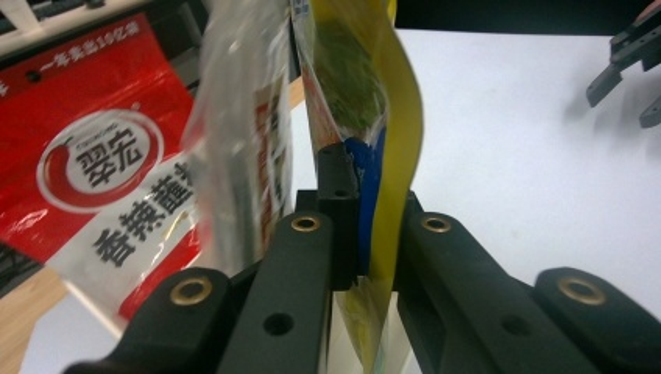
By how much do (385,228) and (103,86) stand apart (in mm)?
244

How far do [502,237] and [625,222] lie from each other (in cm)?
10.0

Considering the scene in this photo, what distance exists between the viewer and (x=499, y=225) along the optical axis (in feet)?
0.98

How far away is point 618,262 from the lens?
0.26m

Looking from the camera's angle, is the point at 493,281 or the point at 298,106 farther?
the point at 298,106

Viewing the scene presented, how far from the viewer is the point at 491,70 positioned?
504 mm

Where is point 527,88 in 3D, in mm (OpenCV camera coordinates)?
(266, -134, 454)

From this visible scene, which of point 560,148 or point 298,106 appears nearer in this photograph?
point 560,148

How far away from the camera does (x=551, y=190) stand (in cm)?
31.7

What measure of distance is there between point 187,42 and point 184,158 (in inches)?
72.66

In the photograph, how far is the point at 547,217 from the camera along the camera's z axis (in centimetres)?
29.6

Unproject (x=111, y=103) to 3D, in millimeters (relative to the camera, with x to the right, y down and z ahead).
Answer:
(-156, -60, 240)

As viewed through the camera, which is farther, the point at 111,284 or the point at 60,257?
the point at 111,284

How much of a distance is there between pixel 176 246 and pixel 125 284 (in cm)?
4.4

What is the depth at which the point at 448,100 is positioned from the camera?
0.46 meters

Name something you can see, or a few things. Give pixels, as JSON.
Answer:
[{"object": "yellow pouch", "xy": [404, 117]}, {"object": "clear plastic bag", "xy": [234, 109]}]

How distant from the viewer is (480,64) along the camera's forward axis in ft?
1.73

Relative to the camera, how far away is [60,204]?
228 mm
